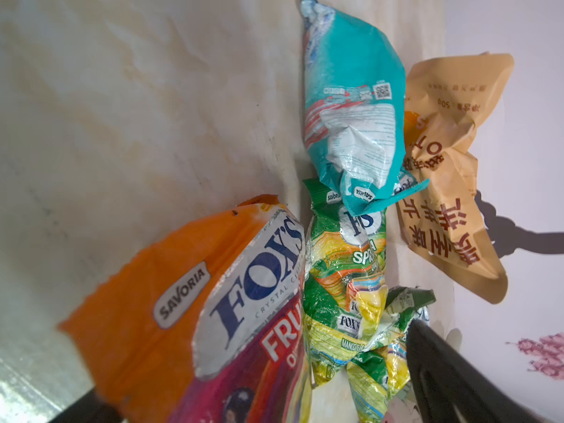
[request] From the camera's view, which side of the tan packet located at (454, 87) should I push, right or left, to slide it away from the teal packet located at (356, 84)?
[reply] left
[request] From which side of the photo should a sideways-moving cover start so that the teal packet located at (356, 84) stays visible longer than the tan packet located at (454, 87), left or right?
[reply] right
